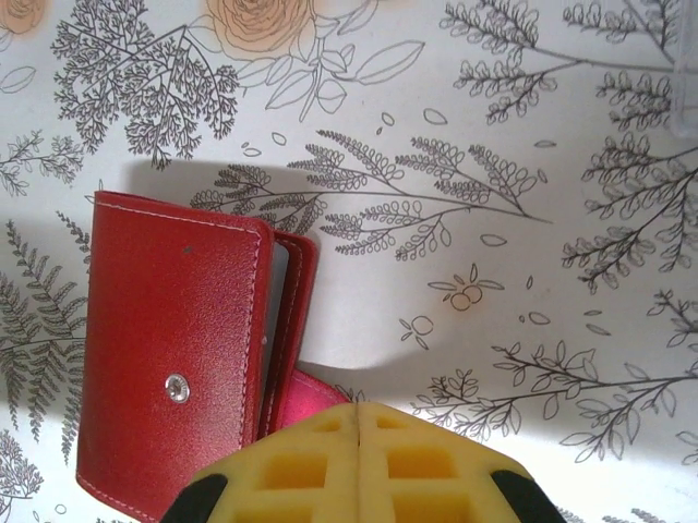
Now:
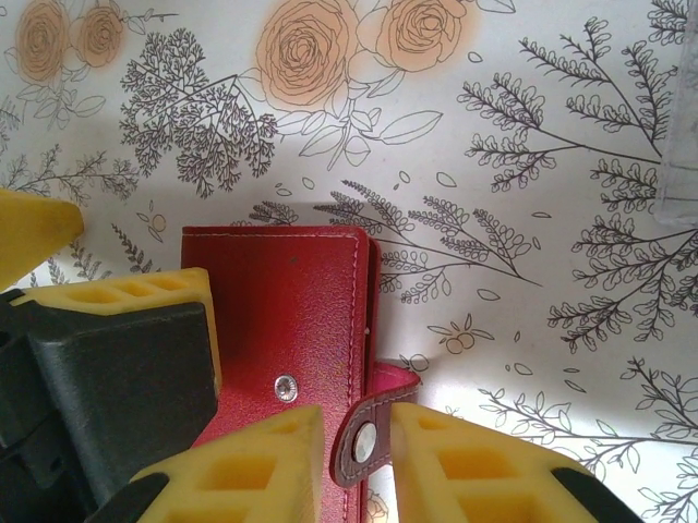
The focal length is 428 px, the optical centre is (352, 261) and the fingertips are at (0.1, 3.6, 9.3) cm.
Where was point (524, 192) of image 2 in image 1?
[523, 120]
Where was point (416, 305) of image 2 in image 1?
[413, 261]
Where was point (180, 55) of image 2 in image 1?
[118, 9]
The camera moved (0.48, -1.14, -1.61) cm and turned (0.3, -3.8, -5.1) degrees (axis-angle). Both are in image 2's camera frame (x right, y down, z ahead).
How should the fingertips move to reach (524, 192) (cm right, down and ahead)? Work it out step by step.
Same point in image 1: (523, 120)
Lens distortion: small
Corrected for the turn = (523, 120) rotated by (-0.3, 3.8, 5.1) degrees = (569, 136)
Disparity in y = 136 - 192 = -56 px
Pixels from centre = 136 - 261 = -125 px
Depth = (focal length * move down - pixels from centre * move ahead) / disparity = (428 * (-1.14) - (-125) * (-1.61)) / (-56) = (-487.92 - 201.25) / (-56) = -689.17 / (-56) = 12.3 cm
Right of the camera = (x - centre x) * depth / focal length = (524 - 352) * 12.3 / 428 = 4.9 cm
Down from the camera = (y - centre y) * depth / focal length = (192 - 261) * 12.3 / 428 = -2.0 cm
Offset = (right, down, depth) - fingertips = (4.9, -2.0, 12.3) - (0.1, 3.6, 9.3) = (4.8, -5.6, 3.0) cm
Would closing now pinch that exact spot? no
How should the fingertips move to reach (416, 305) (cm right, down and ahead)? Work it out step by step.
Same point in image 1: (413, 261)
Lens distortion: small
Corrected for the turn = (413, 261) rotated by (-0.3, 3.8, 5.1) degrees = (442, 270)
Disparity in y = 270 - 305 = -35 px
Pixels from centre = 270 - 261 = 9 px
Depth = (focal length * move down - pixels from centre * move ahead) / disparity = (428 * (-1.14) - 9 * (-1.61)) / (-35) = (-487.92 - (-14.49)) / (-35) = -473.43 / (-35) = 13.5 cm
Right of the camera = (x - centre x) * depth / focal length = (416 - 352) * 13.5 / 428 = 2.0 cm
Down from the camera = (y - centre y) * depth / focal length = (305 - 261) * 13.5 / 428 = 1.4 cm
Offset = (right, down, depth) - fingertips = (2.0, 1.4, 13.5) - (0.1, 3.6, 9.3) = (1.9, -2.2, 4.2) cm
Would closing now pinch that exact spot? no
